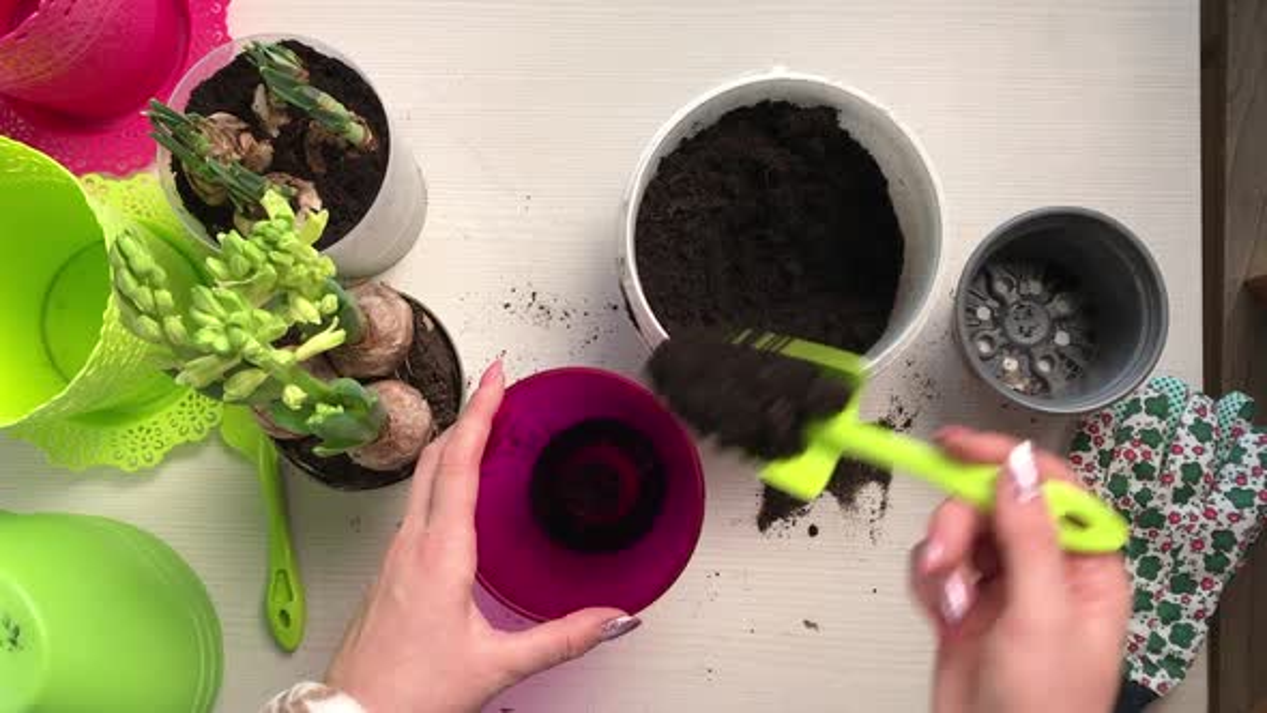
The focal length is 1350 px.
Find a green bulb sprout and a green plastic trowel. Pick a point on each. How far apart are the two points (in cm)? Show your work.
Green bulb sprout: pixel (263, 329), depth ≈ 57.0 cm
Green plastic trowel: pixel (827, 426), depth ≈ 59.7 cm
Gap in the image plane ≈ 24.6 cm
Depth gap = 59.7 − 57.0 = 2.7 cm
Total distance = √(gap in the image plane² + depth gap²) = √(24.6² + 2.7²) = 24.7 cm
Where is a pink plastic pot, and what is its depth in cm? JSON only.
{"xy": [550, 561], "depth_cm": 72.7}
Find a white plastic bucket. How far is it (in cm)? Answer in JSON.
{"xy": [868, 134], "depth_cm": 70.1}
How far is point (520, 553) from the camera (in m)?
0.725
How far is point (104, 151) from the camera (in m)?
0.761
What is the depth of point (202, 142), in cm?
64.8
